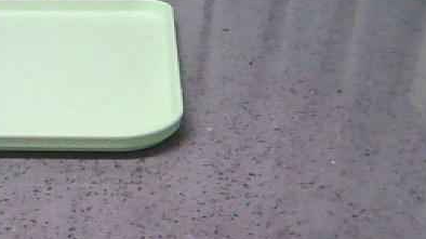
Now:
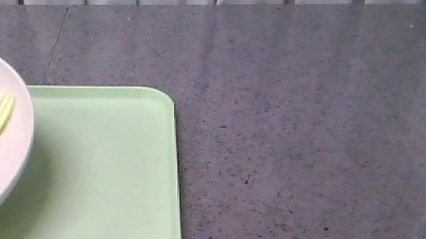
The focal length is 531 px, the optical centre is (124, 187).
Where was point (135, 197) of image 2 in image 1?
[131, 72]
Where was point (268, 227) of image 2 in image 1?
[276, 91]
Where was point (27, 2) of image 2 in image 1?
out of view
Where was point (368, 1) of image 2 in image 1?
out of view
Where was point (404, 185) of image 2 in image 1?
[421, 63]
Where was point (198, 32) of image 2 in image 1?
out of view
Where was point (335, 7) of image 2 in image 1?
out of view
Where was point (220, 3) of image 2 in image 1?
out of view
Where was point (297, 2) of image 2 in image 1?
out of view
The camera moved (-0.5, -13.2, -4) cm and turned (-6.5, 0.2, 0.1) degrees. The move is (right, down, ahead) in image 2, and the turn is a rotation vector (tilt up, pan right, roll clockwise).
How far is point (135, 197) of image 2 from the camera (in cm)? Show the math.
Match in image 1: (131, 72)
Lens distortion: small
With the camera's turn undone = (131, 72) rotated by (6.5, -0.2, -0.1) degrees = (129, 7)
Shift in y = 7 − 197 = -190 px
Pixels from centre = 7 − 187 = -180 px
Depth = (focal length × move down − pixels from centre × move ahead) / shift = (531 × (-13.2) − (-180) × (-4)) / (-190) = (-7009.2 − 720) / (-190) = -7729.2 / (-190) = 40.7 cm
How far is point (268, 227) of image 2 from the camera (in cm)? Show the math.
Match in image 1: (276, 91)
Lens distortion: small
With the camera's turn undone = (276, 91) rotated by (6.5, -0.2, -0.1) degrees = (278, 27)
Shift in y = 27 − 227 = -200 px
Pixels from centre = 27 − 187 = -160 px
Depth = (focal length × move down − pixels from centre × move ahead) / shift = (531 × (-13.2) − (-160) × (-4)) / (-200) = (-7009.2 − 640) / (-200) = -7649.2 / (-200) = 38.2 cm
